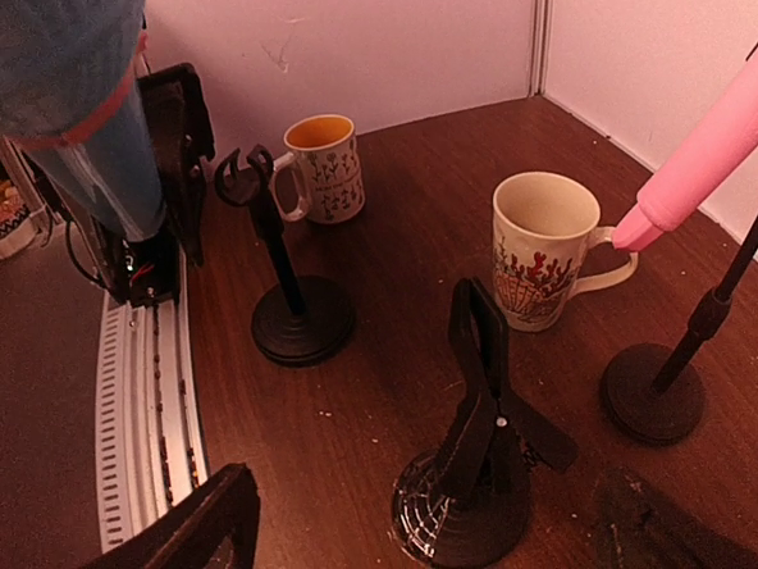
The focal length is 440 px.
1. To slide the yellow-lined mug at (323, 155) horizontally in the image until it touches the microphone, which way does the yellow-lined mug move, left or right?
Right.
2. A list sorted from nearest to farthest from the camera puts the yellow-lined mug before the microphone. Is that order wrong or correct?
Wrong.
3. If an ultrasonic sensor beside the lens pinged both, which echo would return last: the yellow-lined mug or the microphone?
The yellow-lined mug.
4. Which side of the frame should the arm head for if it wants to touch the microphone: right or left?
Right.
